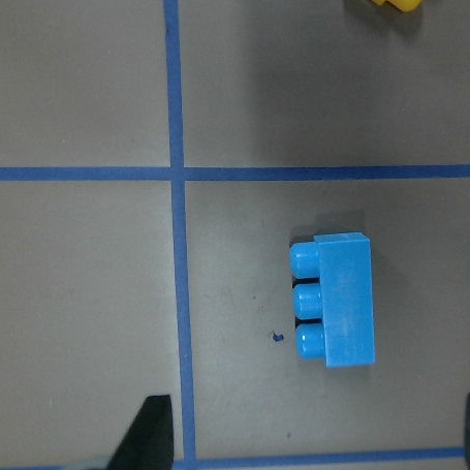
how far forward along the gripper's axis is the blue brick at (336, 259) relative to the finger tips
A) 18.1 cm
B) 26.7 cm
A

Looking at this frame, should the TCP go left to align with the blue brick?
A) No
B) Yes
A

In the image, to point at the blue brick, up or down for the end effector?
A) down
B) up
B

